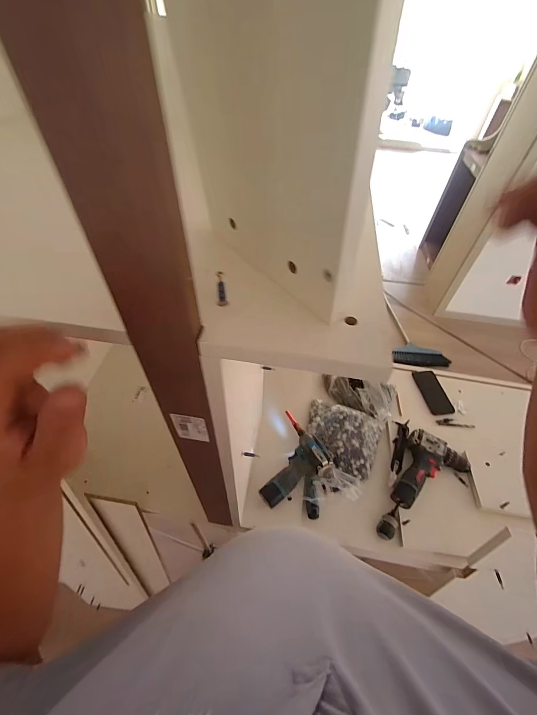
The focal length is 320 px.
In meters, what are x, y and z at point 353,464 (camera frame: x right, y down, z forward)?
(0.225, 0.284, 0.843)

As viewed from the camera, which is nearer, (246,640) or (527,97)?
(246,640)

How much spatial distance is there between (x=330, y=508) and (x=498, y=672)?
0.554 metres

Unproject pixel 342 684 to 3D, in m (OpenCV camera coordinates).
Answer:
(0.050, 0.222, 0.217)

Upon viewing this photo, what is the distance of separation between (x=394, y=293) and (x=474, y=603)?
86.52 inches

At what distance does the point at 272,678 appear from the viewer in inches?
8.98

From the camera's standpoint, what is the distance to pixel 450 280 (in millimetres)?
2183

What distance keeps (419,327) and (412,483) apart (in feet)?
5.404

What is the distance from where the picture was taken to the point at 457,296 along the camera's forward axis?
7.151 ft

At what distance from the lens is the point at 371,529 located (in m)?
0.767

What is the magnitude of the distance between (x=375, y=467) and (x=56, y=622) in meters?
1.201

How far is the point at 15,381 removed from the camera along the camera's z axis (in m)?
0.196

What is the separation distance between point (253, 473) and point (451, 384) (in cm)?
72.5

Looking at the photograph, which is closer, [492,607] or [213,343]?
[213,343]

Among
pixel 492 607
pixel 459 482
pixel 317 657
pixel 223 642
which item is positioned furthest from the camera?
pixel 459 482

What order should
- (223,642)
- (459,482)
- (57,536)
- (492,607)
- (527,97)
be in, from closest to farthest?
(223,642)
(57,536)
(492,607)
(459,482)
(527,97)

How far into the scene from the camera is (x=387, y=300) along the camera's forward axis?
8.002 feet

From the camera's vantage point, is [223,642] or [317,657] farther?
[223,642]

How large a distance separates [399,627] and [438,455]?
2.126ft

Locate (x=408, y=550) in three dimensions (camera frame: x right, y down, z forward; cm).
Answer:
(32.5, 45.0, 74.2)

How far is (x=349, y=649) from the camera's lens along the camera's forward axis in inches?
9.62

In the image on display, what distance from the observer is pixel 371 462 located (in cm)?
84.7

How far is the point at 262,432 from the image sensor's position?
0.902 m
